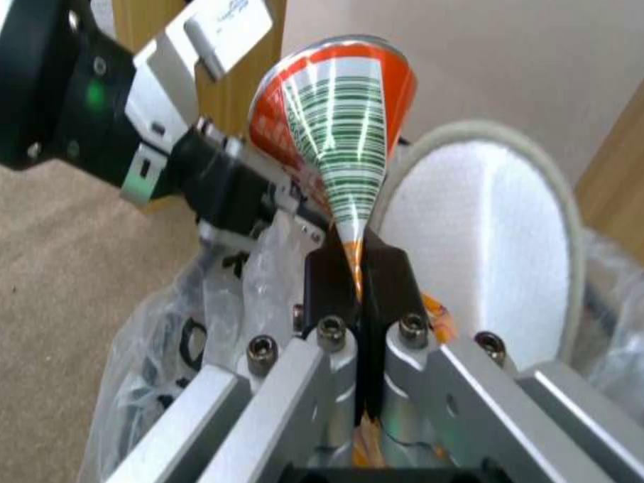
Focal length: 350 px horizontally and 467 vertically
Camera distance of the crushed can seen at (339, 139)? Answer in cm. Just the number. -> 12.0
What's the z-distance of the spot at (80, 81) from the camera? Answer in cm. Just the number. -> 14.0
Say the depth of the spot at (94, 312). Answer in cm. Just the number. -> 49.8
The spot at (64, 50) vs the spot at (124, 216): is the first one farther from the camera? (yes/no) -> no
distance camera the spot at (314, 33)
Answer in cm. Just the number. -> 91.8
